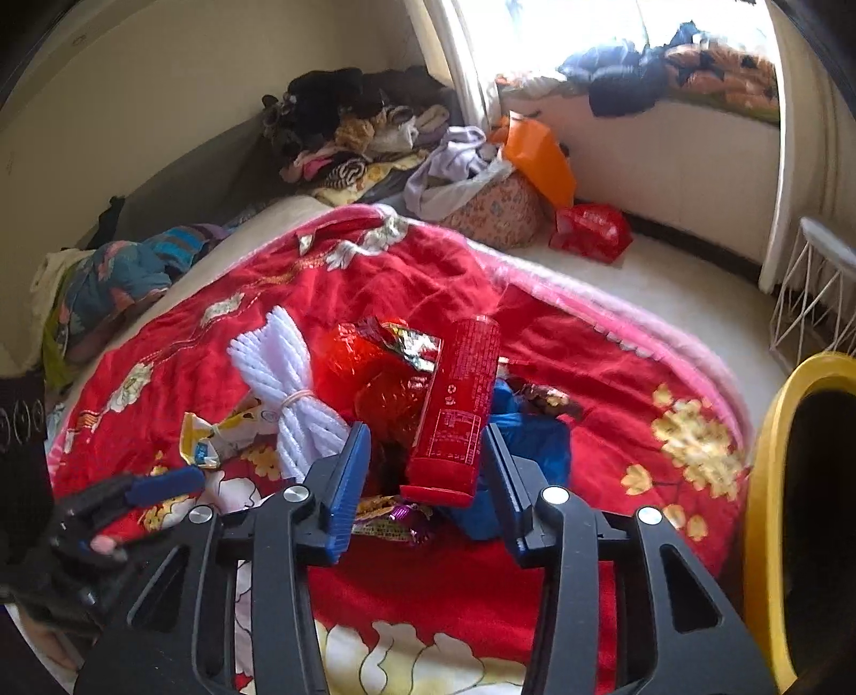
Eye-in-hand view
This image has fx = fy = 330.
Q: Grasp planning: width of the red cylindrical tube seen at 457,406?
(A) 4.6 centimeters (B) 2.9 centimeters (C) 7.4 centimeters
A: B
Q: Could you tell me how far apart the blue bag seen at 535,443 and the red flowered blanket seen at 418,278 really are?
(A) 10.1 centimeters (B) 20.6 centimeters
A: B
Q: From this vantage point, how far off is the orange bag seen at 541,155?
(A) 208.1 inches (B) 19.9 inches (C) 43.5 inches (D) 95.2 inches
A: C
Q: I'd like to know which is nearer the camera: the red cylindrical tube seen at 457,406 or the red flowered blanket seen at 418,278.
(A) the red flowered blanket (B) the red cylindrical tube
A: B
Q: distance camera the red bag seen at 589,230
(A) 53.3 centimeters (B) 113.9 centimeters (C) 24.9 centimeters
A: B
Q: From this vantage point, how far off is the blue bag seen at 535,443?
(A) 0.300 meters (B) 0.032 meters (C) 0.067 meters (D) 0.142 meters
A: D
